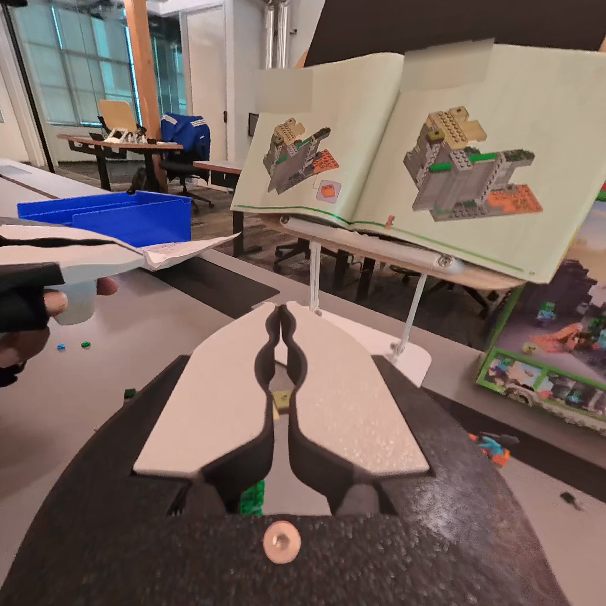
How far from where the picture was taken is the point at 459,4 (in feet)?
1.076

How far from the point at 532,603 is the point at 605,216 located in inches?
15.18

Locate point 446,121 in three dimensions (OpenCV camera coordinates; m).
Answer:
(0.128, -0.163, 0.309)

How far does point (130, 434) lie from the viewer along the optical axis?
2.60 inches

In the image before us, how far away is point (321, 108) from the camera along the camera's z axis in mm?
375

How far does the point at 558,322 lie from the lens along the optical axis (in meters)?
0.354

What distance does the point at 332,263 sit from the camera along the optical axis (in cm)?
287.8

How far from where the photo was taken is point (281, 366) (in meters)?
0.399

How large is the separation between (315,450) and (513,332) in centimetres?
39.4

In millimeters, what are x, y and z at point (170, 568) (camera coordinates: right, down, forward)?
(-20, 40, 42)

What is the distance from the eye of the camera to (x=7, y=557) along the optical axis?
0.183 m

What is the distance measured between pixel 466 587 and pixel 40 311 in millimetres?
237

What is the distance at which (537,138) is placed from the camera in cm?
28.5

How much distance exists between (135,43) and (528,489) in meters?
5.207

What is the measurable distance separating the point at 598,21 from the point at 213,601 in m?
0.430

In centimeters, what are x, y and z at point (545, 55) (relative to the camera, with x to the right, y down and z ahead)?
(19.6, -20.1, 28.8)

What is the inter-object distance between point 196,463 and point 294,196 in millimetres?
346

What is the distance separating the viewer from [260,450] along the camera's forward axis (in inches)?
2.64
